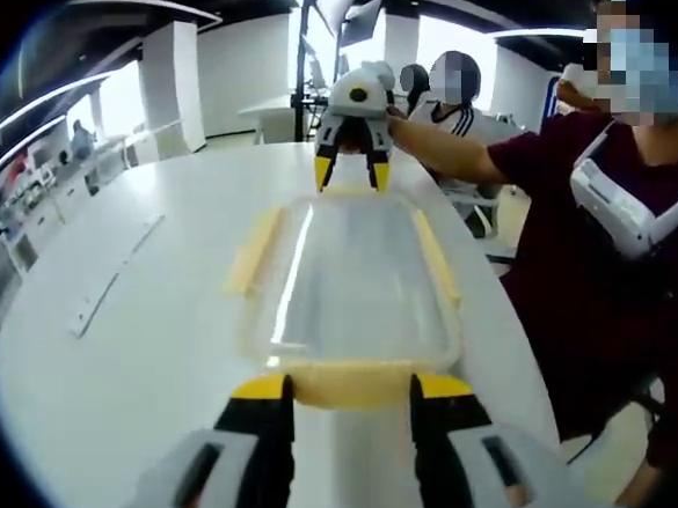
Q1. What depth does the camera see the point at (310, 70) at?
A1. 66.1 centimetres

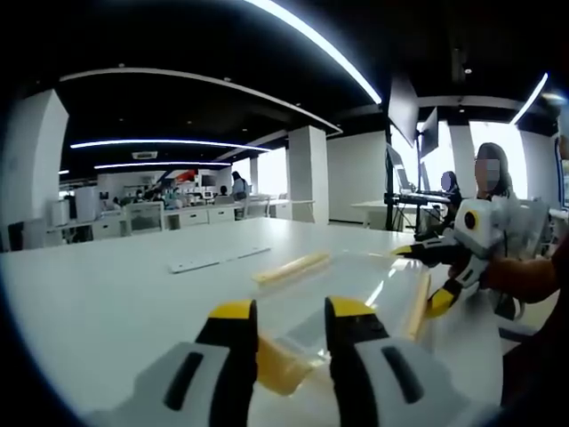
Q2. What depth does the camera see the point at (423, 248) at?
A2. 20.5 centimetres

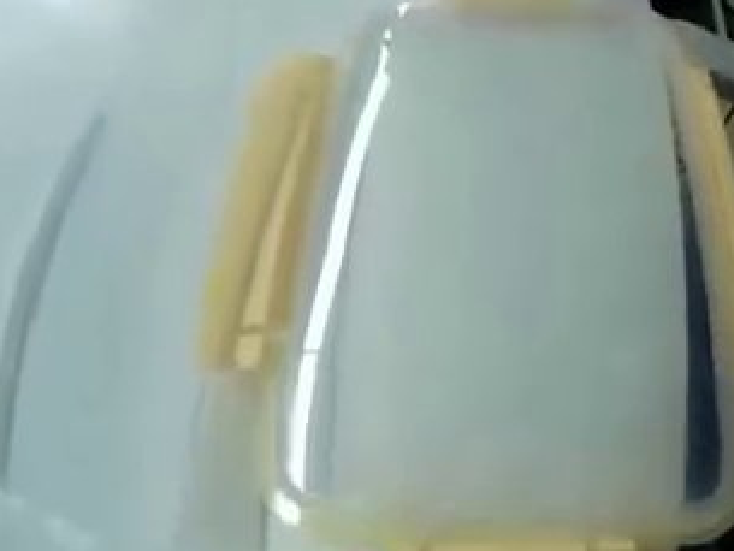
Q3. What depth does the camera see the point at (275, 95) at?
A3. 19.7 centimetres

